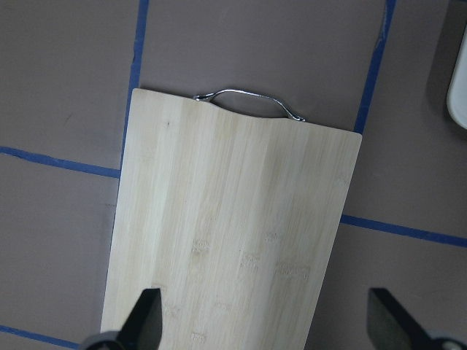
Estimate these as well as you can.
Question: Tell me whether the wooden cutting board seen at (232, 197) is left or right of the end effector.
Answer: Left.

Question: Is the wooden cutting board still farther away than 30 cm along the line the tool tip is pointing?
Answer: No.

